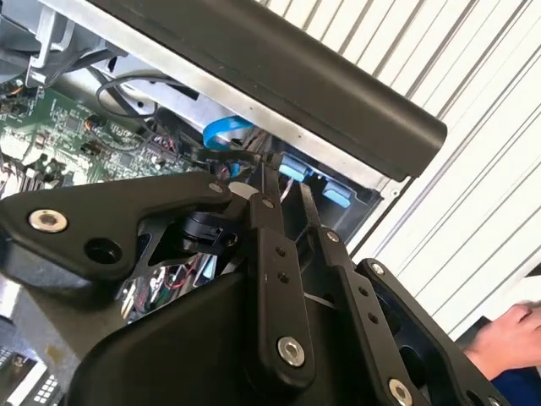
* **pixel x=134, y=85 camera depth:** 0.231 metres
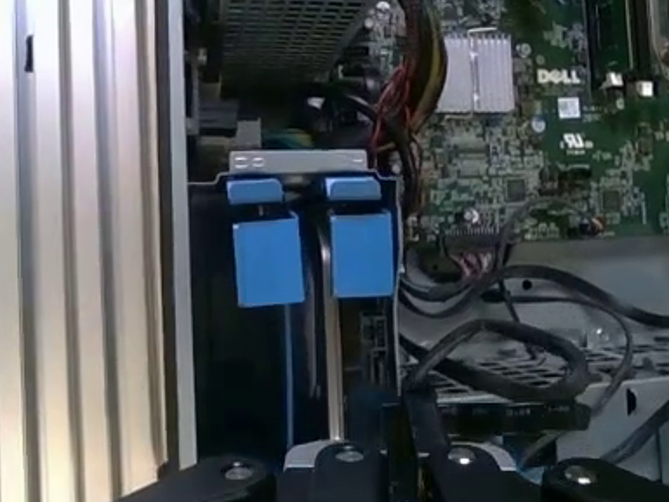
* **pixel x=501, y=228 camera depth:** 0.371 metres
